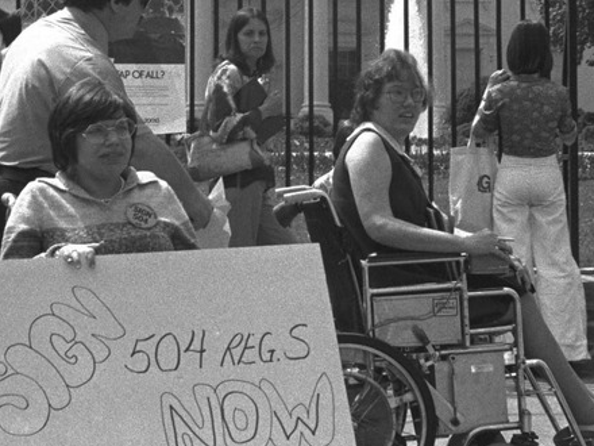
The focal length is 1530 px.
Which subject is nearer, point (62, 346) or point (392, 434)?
point (62, 346)

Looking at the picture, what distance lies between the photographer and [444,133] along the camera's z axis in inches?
871

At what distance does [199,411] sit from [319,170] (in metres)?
13.4

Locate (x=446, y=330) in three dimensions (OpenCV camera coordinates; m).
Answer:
(0.50, 0.36, 5.21)

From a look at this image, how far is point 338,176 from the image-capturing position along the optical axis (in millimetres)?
5407

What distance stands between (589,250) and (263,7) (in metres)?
5.64

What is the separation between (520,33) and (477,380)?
3201 mm

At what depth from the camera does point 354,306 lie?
17.4 ft

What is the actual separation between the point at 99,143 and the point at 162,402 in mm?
716

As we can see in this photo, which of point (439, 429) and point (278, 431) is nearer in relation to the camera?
point (278, 431)

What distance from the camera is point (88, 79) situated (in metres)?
4.14

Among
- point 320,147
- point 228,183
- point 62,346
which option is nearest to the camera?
point 62,346

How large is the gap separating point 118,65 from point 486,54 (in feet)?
98.8

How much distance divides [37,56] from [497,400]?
1.95m

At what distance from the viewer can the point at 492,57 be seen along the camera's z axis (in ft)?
123

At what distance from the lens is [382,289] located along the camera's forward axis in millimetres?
5127

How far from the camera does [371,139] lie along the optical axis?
5325 mm

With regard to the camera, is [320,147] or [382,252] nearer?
[382,252]

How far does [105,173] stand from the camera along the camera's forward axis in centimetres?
404

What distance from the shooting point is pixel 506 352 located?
5.32 m

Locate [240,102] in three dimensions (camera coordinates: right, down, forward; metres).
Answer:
(-0.29, -0.63, 7.97)

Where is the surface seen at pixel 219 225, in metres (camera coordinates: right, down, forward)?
(-0.24, 0.01, 4.65)

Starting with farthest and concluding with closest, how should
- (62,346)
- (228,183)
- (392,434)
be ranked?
(228,183) → (392,434) → (62,346)
